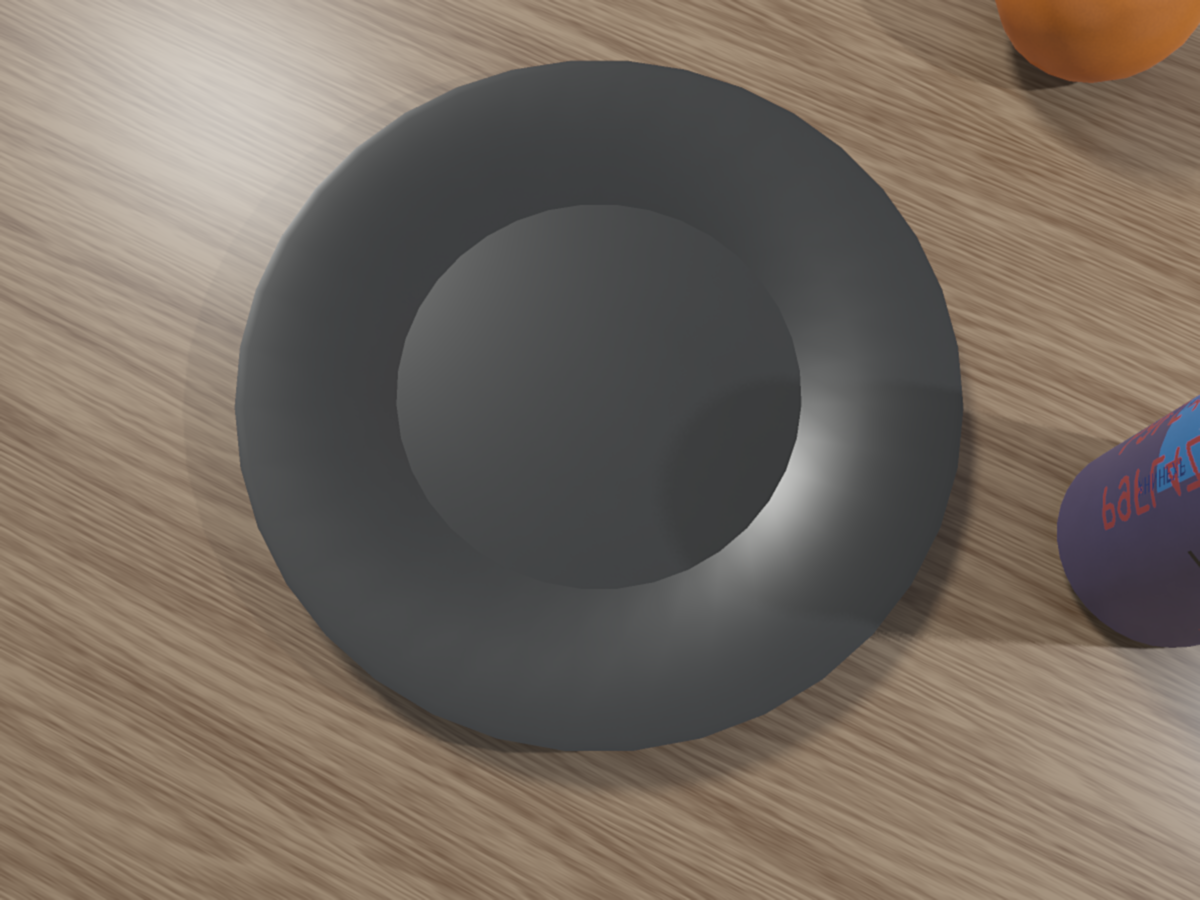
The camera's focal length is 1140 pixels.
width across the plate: 23 centimetres.
